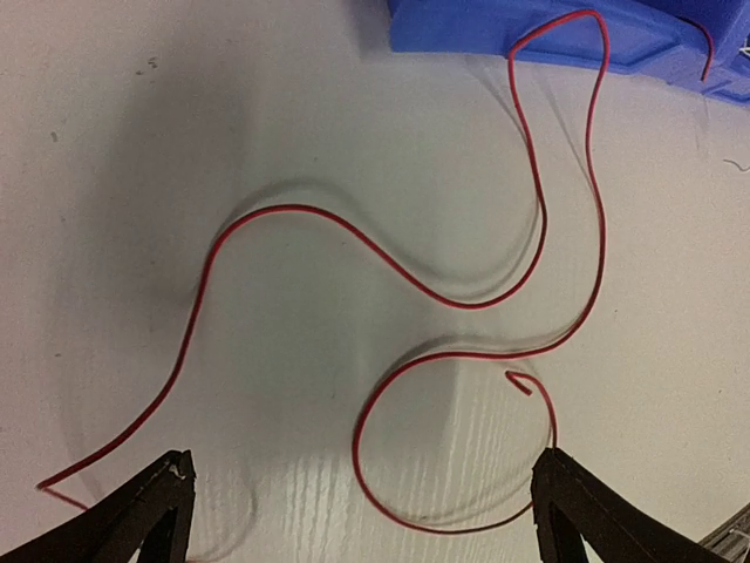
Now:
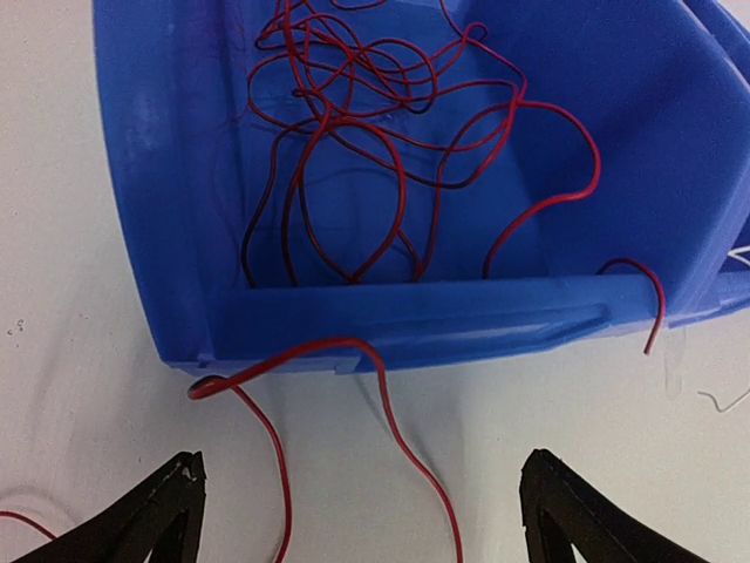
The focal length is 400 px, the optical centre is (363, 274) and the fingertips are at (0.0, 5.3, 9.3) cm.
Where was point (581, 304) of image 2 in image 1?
[663, 26]
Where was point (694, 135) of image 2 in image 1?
out of view
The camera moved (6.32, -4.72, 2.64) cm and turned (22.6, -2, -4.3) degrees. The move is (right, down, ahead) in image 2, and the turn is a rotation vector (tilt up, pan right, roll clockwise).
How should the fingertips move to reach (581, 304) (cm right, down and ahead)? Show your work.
In image 1: (663, 26)
Lens distortion: too large to triangulate
Estimated depth ≈ 9.5 cm
Right of the camera ≈ 5.8 cm
Down from the camera ≈ 0.8 cm
From the fingertips = (right, down, depth) − fingertips = (5.8, 0.8, 9.5) − (0.0, 5.3, 9.3) = (5.8, -4.5, 0.2) cm
Would the fingertips close on that exact spot? no
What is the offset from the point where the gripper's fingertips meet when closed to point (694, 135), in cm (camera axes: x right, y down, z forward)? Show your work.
In image 1: out of view, so can't triangulate
Estimated depth ≈ 8.6 cm
Right of the camera ≈ 9.9 cm
Down from the camera ≈ -4.2 cm
From the fingertips = (right, down, depth) − fingertips = (9.9, -4.2, 8.6) − (0.0, 5.3, 9.3) = (9.9, -9.5, -0.7) cm
Would the fingertips close on that exact spot? no
